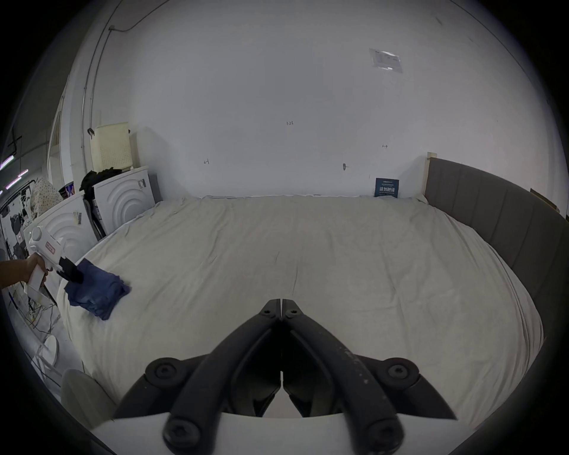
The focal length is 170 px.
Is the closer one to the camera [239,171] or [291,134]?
[291,134]

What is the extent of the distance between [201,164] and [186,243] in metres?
0.847

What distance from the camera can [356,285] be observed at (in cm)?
35.6

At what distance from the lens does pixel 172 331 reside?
252mm

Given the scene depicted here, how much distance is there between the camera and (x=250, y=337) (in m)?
0.066

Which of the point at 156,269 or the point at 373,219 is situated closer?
the point at 156,269

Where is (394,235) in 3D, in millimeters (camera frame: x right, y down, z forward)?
(394, 25, 520)

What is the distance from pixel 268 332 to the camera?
0.073 m

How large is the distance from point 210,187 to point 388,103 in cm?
140.2

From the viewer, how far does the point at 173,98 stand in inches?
35.03

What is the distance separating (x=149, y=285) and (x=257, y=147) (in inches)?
38.74

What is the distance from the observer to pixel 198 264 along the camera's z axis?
443 millimetres

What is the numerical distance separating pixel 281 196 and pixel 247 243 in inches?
21.71

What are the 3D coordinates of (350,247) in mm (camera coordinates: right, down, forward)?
(200, 58, 485)

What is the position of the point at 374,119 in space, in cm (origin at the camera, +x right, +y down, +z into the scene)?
(56.2, -67.6, 81.2)

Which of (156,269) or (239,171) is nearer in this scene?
(156,269)

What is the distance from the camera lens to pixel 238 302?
334 millimetres

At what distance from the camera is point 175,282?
0.377m

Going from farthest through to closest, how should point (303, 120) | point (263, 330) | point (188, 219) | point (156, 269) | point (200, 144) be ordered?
1. point (200, 144)
2. point (303, 120)
3. point (188, 219)
4. point (156, 269)
5. point (263, 330)

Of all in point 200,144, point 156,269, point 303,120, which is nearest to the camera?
point 156,269

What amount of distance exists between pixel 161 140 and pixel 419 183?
81.68 inches

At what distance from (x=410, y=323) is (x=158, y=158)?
1.863 meters

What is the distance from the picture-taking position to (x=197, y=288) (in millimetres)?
363
